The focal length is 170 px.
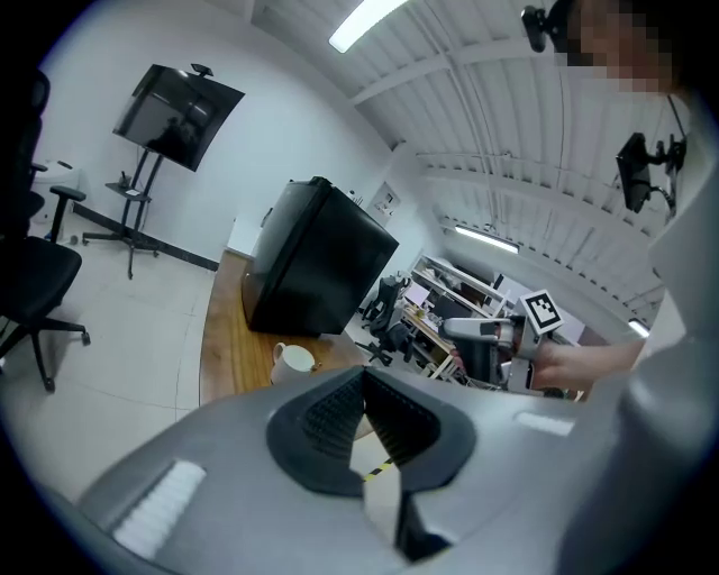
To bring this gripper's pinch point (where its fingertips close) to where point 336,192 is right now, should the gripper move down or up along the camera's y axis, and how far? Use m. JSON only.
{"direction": "up", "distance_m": 0.295}

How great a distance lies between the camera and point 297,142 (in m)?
1.490

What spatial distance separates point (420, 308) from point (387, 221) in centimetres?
161.2

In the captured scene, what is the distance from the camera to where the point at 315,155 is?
1.665m

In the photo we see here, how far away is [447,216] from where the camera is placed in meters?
3.522

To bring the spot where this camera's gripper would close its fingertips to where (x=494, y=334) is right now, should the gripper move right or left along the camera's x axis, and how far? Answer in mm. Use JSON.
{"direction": "right", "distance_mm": 183}

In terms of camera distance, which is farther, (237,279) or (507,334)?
(237,279)

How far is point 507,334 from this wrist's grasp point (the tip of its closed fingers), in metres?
0.222

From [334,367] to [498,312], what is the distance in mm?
3055

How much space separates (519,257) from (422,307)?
249.3 centimetres

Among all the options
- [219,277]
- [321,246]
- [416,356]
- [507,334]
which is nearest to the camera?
[507,334]

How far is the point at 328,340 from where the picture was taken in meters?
0.674

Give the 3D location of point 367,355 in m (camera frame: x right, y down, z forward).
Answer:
(0.079, 0.942, 2.174)

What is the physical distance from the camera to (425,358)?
3.009m

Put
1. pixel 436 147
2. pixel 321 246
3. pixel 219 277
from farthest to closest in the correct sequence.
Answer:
pixel 436 147, pixel 219 277, pixel 321 246

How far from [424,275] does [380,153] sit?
8.276ft

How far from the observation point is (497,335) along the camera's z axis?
20.1cm

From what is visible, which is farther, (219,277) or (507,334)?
(219,277)

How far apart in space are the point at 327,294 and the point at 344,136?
221.6cm

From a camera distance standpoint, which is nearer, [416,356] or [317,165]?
[317,165]

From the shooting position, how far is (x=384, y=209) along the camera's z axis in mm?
2415

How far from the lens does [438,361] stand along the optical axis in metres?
2.884

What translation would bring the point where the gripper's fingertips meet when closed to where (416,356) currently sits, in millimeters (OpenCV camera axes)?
(1040, 1328, 2949)

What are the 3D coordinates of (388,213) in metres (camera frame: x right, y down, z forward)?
(0.403, -1.106, 2.490)

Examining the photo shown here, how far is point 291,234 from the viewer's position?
0.405 metres

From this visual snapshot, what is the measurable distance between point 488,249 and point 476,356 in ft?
14.069

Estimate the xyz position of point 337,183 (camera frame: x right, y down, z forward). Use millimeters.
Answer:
(-311, -1301, 1966)
